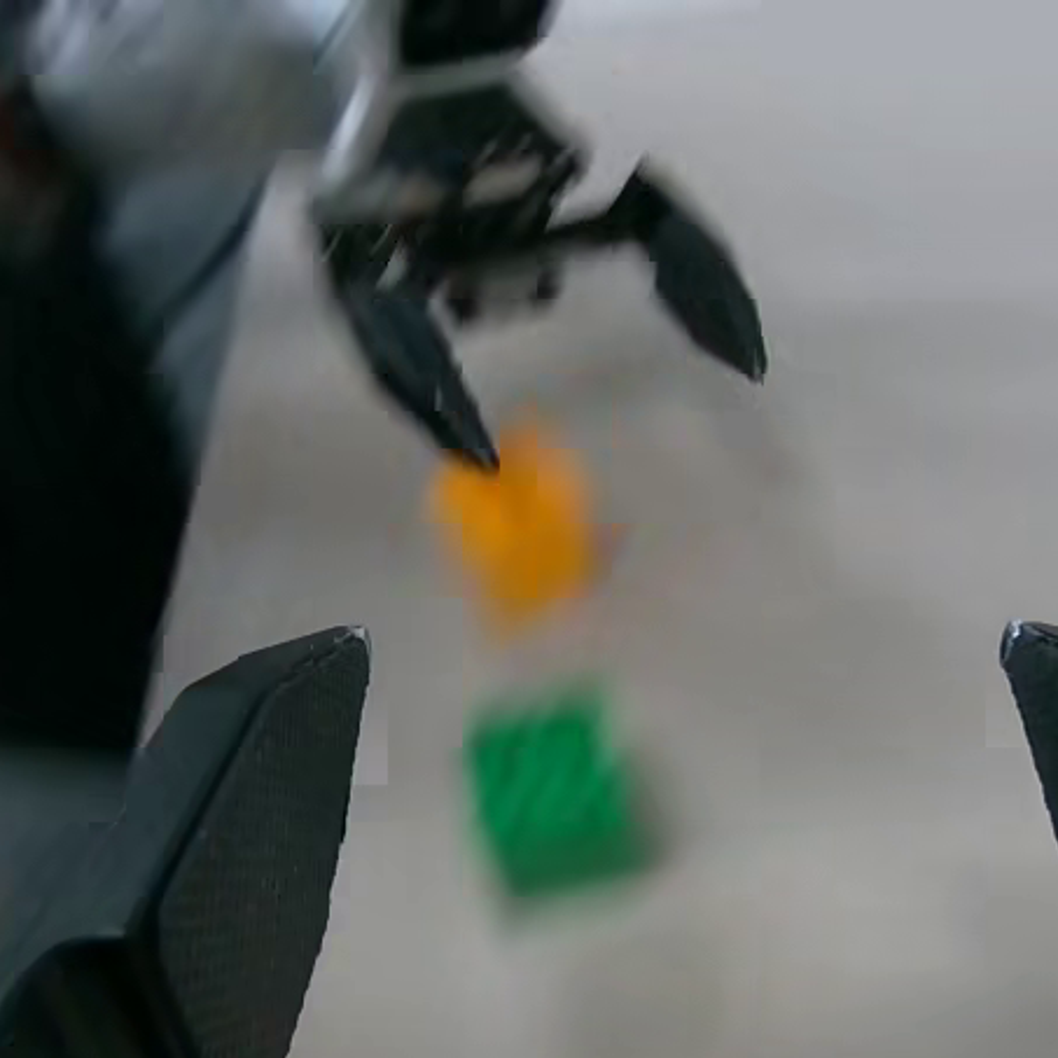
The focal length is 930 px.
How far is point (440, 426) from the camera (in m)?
0.235
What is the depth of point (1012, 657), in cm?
10.1
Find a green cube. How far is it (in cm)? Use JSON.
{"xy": [552, 788], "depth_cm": 18.1}
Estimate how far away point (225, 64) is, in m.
0.268
